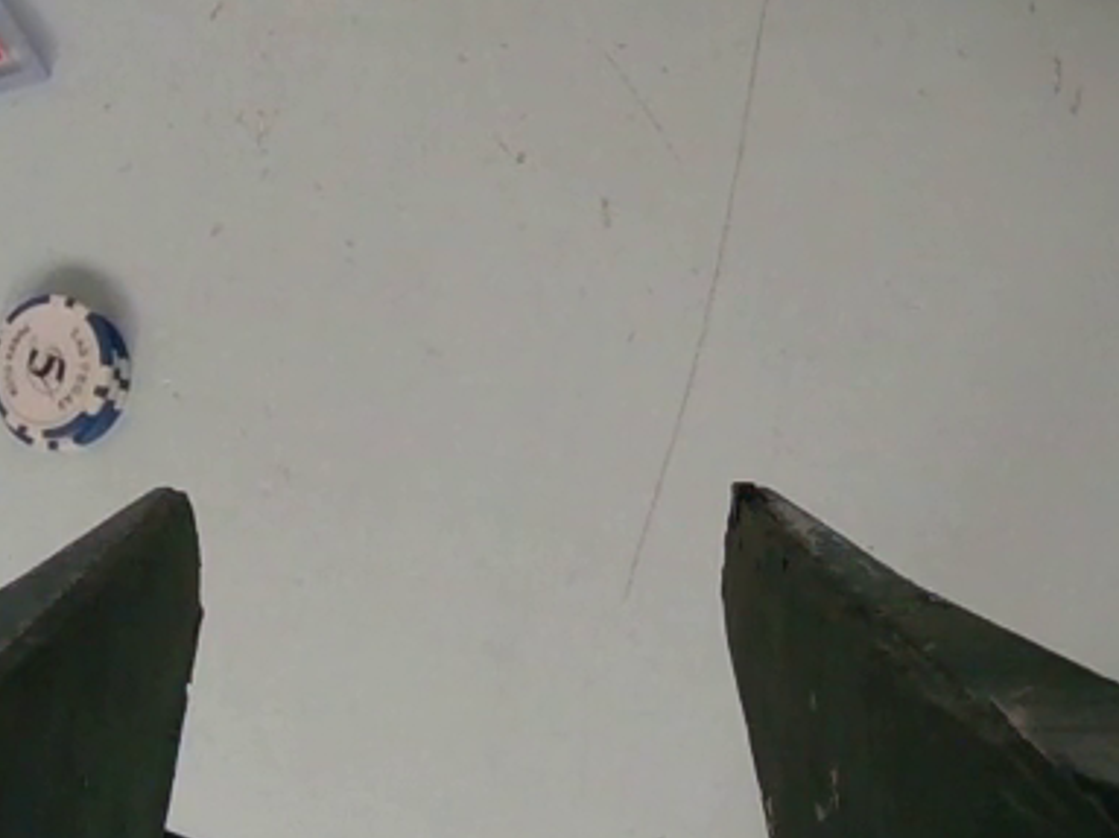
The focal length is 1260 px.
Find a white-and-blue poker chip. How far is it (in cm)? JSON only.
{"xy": [62, 363], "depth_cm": 34.7}
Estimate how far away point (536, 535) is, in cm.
30.8
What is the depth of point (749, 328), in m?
0.296
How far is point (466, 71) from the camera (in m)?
0.326
